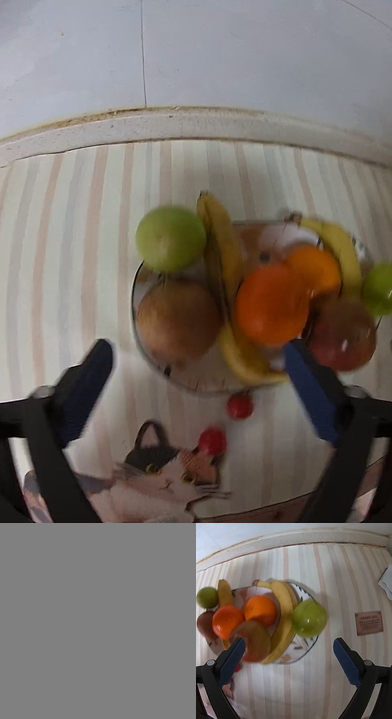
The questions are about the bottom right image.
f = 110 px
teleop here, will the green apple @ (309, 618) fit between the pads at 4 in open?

yes

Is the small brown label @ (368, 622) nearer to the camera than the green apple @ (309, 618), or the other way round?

green apple

